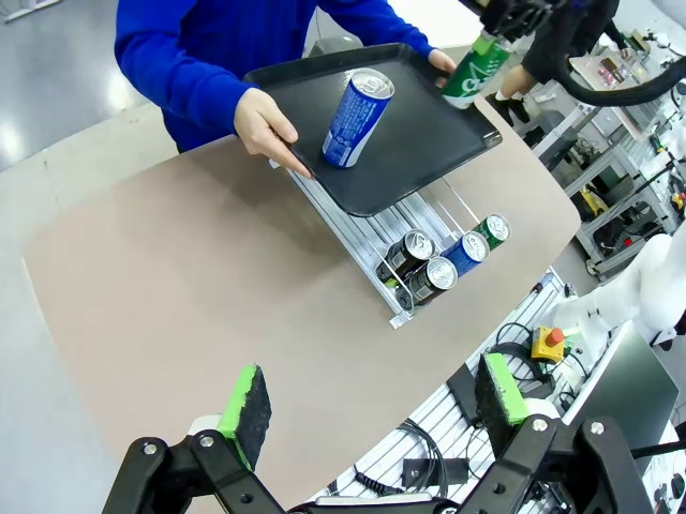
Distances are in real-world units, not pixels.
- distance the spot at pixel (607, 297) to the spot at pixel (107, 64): 2.514 metres
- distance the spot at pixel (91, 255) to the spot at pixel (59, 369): 0.970 metres
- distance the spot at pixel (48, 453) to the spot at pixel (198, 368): 1.099 metres
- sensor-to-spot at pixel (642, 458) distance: 0.766 metres
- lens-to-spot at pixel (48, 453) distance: 0.973 metres
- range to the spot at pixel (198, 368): 0.517 metres
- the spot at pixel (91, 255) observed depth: 0.525 metres
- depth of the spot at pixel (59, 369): 1.121 metres
